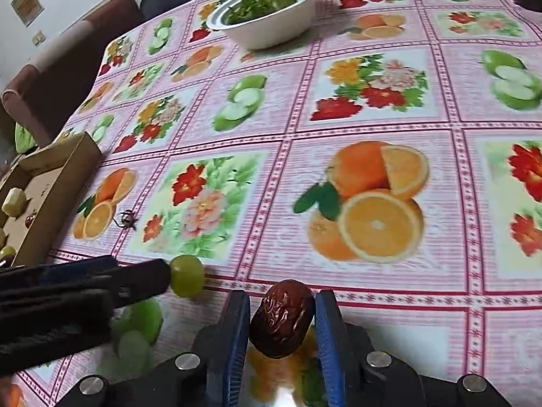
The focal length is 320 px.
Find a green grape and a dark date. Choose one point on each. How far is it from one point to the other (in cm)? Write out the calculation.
Green grape: at (188, 271), depth ≈ 17.1 cm
Dark date: at (281, 320), depth ≈ 11.5 cm
Gap across the image ≈ 5.2 cm
Depth gap = 17.1 − 11.5 = 5.6 cm
Straight-line distance = √(gap across the image² + depth gap²) = √(5.2² + 5.6²) = 7.6 cm
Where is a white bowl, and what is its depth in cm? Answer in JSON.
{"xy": [266, 31], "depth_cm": 31.7}
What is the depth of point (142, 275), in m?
0.140
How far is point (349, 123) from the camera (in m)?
0.226
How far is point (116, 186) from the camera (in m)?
0.293
